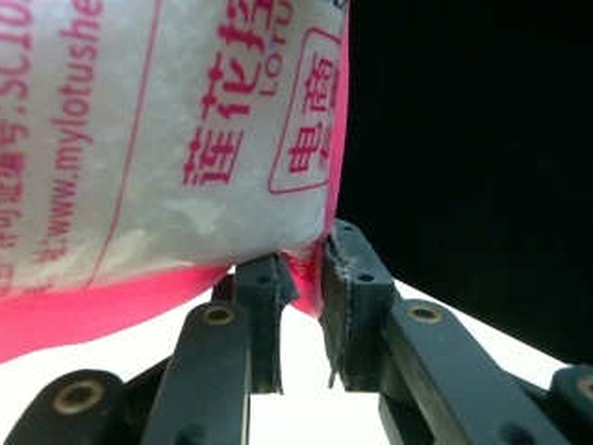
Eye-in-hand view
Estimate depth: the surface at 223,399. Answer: about 0.051m
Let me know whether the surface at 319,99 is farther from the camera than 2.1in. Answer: yes
